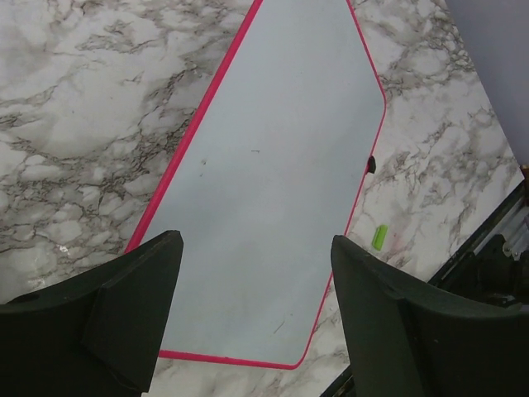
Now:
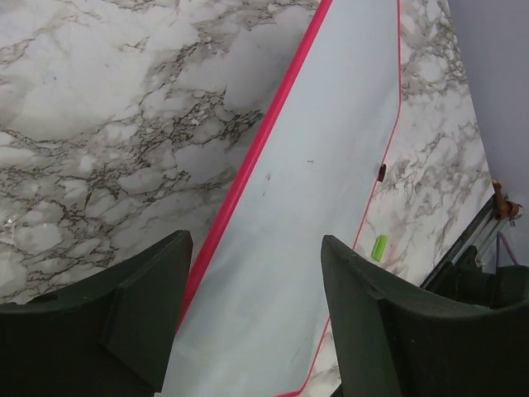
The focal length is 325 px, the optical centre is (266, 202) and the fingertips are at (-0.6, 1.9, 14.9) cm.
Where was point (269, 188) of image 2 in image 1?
[208, 172]
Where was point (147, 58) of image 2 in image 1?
[143, 88]
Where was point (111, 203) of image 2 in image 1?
[118, 203]
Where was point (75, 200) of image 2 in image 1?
[91, 202]
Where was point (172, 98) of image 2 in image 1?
[165, 116]
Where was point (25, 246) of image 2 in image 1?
[55, 237]
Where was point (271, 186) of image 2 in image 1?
[209, 171]
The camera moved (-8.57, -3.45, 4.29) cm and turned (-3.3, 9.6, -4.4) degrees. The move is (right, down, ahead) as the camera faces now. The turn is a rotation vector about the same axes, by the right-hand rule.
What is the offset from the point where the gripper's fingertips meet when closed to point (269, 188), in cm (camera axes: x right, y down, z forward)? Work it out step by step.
In image 1: (208, 172)
Lens distortion: small
Corrected for the turn = (208, 172) rotated by (3.3, -9.6, 4.4) degrees = (152, 144)
Shift in x = 152 - 269 = -117 px
Pixels from centre = 152 - 266 = -114 px
Depth = (focal length * move right - pixels from centre * move ahead) / shift = (325 * (-8.57) - (-114) * 4.29) / (-117) = (-2785.25 - (-489.06)) / (-117) = -2296.19 / (-117) = 19.6 cm
Right of the camera = (x - centre x) * depth / focal length = (269 - 266) * 19.6 / 325 = 0.2 cm
Down from the camera = (y - centre y) * depth / focal length = (188 - 202) * 19.6 / 325 = -0.8 cm
From the fingertips = (right, down, depth) - fingertips = (0.2, -0.8, 19.6) - (-0.6, 1.9, 14.9) = (0.8, -2.7, 4.7) cm
Between the fingers? no
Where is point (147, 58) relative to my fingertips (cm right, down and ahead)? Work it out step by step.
In image 1: (143, 88)
Lens distortion: small
Corrected for the turn = (143, 88) rotated by (3.3, -9.6, 4.4) degrees = (83, 44)
Shift in x = 83 - 147 = -64 px
Pixels from centre = 83 - 266 = -183 px
Depth = (focal length * move right - pixels from centre * move ahead) / shift = (325 * (-8.57) - (-183) * 4.29) / (-64) = (-2785.25 - (-785.07)) / (-64) = -2000.18 / (-64) = 31.3 cm
Right of the camera: about -11.6 cm
Down from the camera: about -14.0 cm
From the fingertips = (right, down, depth) - fingertips = (-11.6, -14.0, 31.3) - (-0.6, 1.9, 14.9) = (-11.0, -15.9, 16.4) cm
Between the fingers? no
